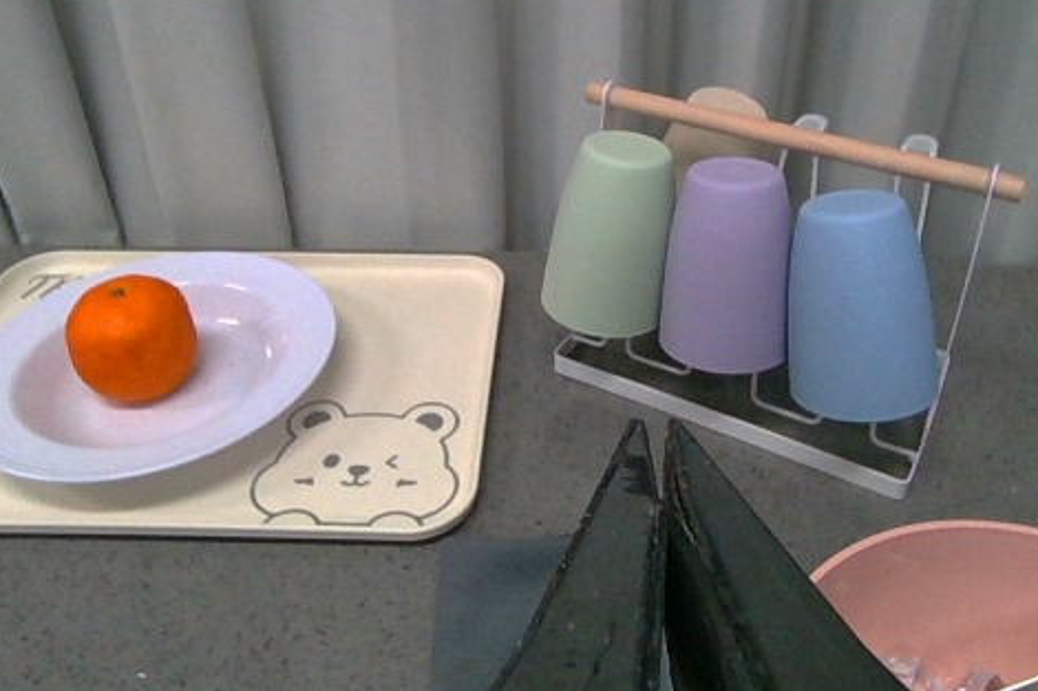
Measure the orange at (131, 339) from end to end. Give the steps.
Real size ~ 7.9 cm
Edge pixels: (111, 279), (152, 400)
Size in the image = sqrt((152 - 111)**2 + (400 - 279)**2) = 128 px
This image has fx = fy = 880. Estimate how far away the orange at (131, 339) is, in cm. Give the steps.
Distance from the camera = focal length * real size / size in the image = 880 * 7.9 / 128 = 54.3 cm
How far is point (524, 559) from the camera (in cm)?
44.2
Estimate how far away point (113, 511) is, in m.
0.48
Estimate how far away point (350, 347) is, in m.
0.61
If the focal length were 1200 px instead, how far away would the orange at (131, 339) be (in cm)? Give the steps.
Distance from the camera = focal length * real size / size in the image = 1200 * 7.9 / 128 = 74.1 cm
